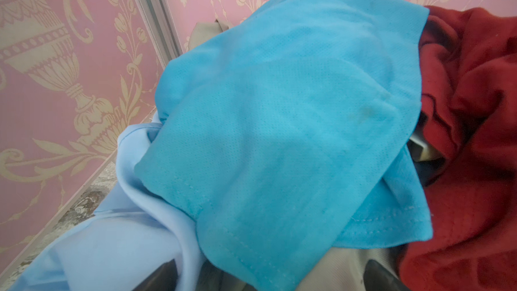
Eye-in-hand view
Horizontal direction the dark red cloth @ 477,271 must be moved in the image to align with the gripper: left.
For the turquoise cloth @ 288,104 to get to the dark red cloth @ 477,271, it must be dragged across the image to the right.
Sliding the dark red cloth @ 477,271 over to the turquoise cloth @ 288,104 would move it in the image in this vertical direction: up.
